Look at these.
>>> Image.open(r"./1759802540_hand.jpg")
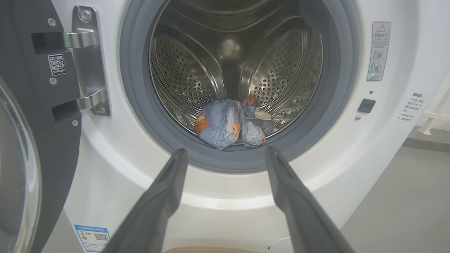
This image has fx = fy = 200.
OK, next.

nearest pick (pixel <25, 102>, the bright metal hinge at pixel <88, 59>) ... Pixel <25, 102>.
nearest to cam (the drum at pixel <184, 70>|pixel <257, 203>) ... Pixel <257, 203>.
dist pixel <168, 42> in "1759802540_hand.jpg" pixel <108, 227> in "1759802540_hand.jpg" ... 20 inches.
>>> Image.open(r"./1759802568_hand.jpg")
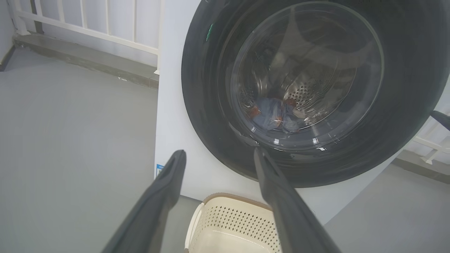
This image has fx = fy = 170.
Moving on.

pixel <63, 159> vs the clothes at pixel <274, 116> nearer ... The clothes at pixel <274, 116>.
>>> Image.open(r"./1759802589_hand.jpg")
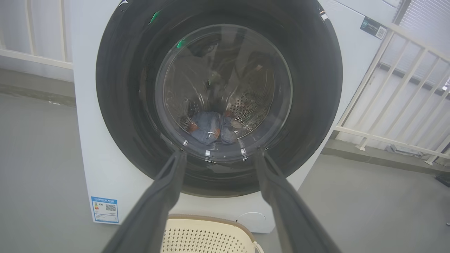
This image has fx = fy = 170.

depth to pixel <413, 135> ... 62 inches.
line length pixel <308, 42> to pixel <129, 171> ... 19 inches.
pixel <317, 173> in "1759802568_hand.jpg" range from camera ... 16 inches.
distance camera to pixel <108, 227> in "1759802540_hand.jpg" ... 15 inches.
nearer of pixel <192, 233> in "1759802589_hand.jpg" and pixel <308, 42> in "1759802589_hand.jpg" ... Pixel <308, 42> in "1759802589_hand.jpg".
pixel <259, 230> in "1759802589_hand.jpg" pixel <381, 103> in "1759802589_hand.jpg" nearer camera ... Pixel <259, 230> in "1759802589_hand.jpg".
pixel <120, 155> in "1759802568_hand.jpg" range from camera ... 27 inches.
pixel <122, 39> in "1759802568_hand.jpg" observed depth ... 43 inches.
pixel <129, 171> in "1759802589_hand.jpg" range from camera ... 17 inches.
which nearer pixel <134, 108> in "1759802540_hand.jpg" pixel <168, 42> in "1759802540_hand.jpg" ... Pixel <134, 108> in "1759802540_hand.jpg".
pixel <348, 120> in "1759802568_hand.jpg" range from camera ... 15 inches.
